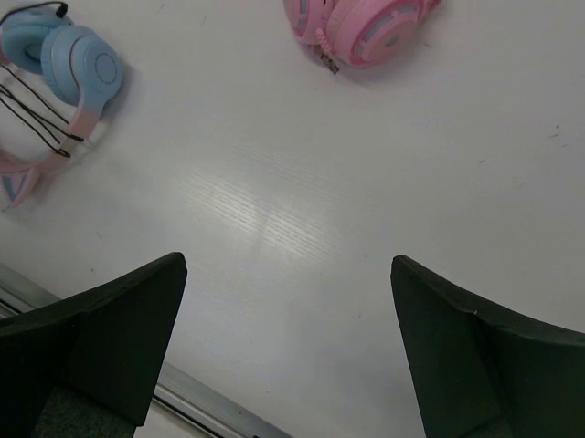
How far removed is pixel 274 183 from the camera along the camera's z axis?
40.4 centimetres

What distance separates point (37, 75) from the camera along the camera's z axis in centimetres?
46.5

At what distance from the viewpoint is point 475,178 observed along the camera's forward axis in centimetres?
38.2

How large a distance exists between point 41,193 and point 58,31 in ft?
0.62

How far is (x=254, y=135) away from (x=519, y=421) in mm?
388

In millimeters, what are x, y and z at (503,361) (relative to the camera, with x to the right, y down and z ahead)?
(38, 28, 67)

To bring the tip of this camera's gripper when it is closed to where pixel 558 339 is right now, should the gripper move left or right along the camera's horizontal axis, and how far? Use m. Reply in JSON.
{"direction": "right", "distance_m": 0.052}

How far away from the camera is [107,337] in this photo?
0.09 m

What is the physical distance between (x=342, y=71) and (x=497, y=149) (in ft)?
0.64

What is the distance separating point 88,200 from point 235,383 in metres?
0.27

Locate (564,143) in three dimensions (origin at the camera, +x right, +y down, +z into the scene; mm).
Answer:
(281, -78, 378)

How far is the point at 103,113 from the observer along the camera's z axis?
17.52 inches

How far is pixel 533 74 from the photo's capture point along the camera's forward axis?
39.6cm

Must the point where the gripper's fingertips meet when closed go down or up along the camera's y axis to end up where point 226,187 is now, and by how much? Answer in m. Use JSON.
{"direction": "up", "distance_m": 0.052}

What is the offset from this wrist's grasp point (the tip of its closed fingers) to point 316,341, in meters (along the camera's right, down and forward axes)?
(0.022, 0.110, 0.219)

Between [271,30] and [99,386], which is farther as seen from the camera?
[271,30]

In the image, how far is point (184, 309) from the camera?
38.9cm

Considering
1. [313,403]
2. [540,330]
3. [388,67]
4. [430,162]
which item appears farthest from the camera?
[388,67]

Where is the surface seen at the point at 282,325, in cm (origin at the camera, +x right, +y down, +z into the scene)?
(-1.9, 11.4, 37.5)

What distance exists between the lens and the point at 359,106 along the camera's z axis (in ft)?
1.35

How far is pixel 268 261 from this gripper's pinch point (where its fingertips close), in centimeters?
24.3

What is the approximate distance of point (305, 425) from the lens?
0.35 metres

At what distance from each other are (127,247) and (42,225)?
115 millimetres

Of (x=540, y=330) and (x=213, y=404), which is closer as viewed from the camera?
(x=540, y=330)

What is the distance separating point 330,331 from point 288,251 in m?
0.09

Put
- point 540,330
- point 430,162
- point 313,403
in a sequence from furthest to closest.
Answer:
point 430,162, point 313,403, point 540,330

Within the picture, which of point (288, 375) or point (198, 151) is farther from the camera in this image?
point (198, 151)
